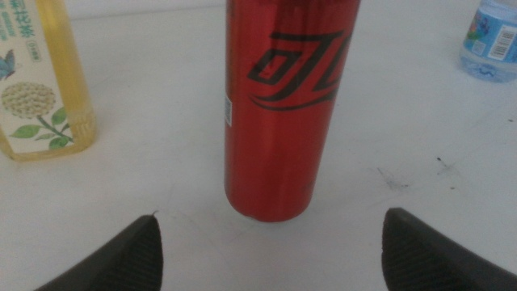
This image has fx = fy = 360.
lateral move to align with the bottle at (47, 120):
138 millimeters left
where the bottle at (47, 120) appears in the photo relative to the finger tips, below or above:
above
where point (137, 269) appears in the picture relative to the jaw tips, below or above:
below
